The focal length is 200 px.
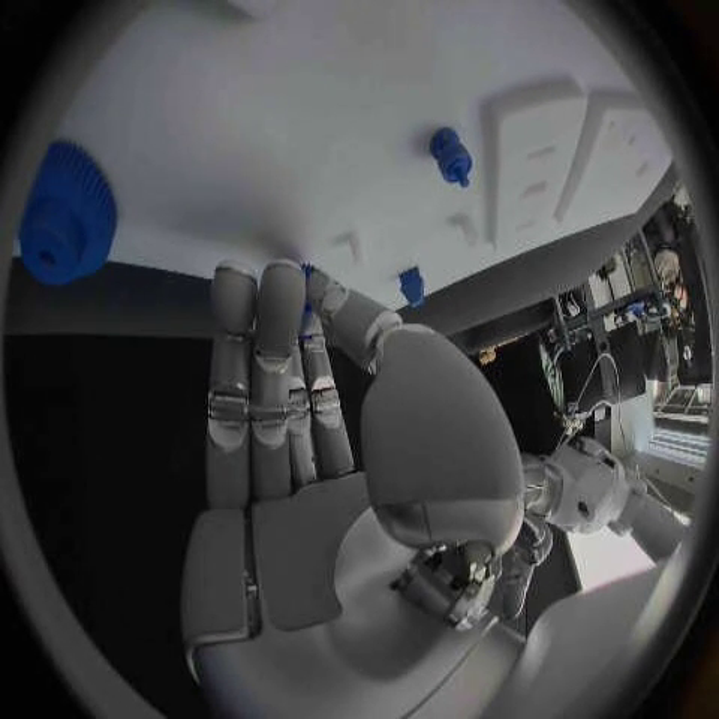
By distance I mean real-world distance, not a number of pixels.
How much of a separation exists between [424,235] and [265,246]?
103 mm

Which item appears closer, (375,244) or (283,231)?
(283,231)

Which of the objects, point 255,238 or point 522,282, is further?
point 522,282

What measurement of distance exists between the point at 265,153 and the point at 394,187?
0.061m

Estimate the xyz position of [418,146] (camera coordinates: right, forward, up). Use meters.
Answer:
(0.027, 0.065, 0.072)

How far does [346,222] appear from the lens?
103 mm

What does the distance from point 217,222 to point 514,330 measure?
1.357 metres

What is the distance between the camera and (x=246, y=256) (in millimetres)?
104

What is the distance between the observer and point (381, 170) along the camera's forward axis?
75 millimetres

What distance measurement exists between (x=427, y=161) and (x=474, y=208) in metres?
0.053

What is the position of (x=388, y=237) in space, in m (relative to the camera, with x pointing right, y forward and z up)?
(0.023, 0.121, 0.064)

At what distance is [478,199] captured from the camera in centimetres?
9.5

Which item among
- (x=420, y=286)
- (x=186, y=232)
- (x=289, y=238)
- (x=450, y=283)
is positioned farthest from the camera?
(x=450, y=283)

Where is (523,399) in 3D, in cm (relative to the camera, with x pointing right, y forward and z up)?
(215.3, 201.9, -39.9)

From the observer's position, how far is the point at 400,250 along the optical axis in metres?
0.138

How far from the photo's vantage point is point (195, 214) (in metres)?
0.066

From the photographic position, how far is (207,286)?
0.123m

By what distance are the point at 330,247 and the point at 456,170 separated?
8.1 cm

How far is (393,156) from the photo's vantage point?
0.069 m

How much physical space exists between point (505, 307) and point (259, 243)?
0.520 m

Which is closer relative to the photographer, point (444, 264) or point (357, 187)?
point (357, 187)

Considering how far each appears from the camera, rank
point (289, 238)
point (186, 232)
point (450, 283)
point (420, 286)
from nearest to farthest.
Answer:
point (186, 232) → point (289, 238) → point (420, 286) → point (450, 283)

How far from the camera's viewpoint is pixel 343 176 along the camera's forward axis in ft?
0.246
